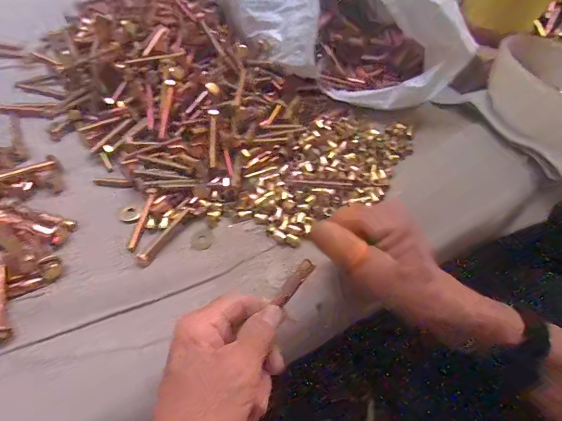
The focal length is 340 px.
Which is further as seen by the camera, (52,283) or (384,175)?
(384,175)

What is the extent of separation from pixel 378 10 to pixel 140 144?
0.296 metres

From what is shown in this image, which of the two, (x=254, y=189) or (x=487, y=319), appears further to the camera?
(x=254, y=189)

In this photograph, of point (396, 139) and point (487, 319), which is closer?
point (487, 319)

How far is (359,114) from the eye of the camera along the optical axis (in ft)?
1.327

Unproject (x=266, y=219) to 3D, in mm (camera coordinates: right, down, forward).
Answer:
(-13, 8, 314)

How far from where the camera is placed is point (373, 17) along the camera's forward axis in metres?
0.383

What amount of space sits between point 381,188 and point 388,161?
40 mm

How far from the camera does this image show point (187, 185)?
0.326 m

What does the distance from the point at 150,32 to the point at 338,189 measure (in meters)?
0.261

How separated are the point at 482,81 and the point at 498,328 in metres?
0.277

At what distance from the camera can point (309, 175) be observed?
33.8 centimetres

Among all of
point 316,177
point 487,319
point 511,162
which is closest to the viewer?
point 487,319

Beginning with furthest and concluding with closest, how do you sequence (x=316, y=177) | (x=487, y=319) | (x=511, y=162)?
(x=511, y=162) → (x=316, y=177) → (x=487, y=319)

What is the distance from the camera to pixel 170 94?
1.172 ft

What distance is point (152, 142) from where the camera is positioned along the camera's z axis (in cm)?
35.0

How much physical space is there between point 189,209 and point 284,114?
0.500 feet

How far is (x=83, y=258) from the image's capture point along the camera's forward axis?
0.295 meters

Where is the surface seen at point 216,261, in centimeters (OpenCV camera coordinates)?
(-5.7, 4.5, 30.4)

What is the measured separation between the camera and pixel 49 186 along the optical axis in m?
0.326

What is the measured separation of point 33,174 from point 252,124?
21.4 centimetres

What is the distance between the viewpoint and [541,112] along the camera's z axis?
17.22 inches

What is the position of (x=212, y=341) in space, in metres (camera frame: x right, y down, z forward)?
(-0.041, 0.078, 0.203)
